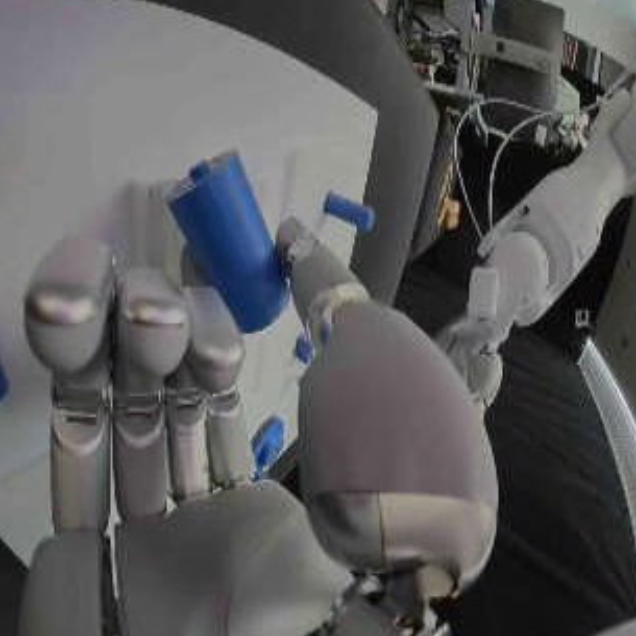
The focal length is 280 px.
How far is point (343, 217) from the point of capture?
0.235 meters

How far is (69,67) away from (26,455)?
14.8 cm

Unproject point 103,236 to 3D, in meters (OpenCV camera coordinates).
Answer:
(-0.090, -0.029, 0.094)

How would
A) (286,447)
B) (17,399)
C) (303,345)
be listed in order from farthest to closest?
(286,447), (303,345), (17,399)

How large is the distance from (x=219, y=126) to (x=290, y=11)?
0.086 meters

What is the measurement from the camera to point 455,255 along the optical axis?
2.706 meters

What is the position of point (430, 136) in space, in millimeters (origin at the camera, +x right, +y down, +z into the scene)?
(256, -309, 551)

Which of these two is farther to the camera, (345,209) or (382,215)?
(382,215)

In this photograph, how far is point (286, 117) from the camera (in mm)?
168

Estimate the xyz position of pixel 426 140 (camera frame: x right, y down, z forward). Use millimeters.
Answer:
(233, -285, 523)

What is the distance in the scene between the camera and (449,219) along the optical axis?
1984 millimetres

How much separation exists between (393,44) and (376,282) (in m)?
0.310

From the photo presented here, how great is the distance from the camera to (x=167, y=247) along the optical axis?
0.126 meters

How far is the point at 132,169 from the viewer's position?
9.6 centimetres

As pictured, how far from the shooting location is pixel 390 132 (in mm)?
343

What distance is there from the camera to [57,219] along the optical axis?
0.074 m

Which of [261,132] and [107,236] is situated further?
[261,132]

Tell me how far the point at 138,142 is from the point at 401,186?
1.450 feet

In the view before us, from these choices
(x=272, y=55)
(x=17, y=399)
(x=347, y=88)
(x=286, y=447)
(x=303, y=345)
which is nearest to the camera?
(x=17, y=399)

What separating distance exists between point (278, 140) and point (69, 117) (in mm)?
126

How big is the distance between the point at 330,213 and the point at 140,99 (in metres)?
0.175

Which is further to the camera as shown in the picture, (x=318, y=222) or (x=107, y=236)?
(x=318, y=222)

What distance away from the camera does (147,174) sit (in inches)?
4.04
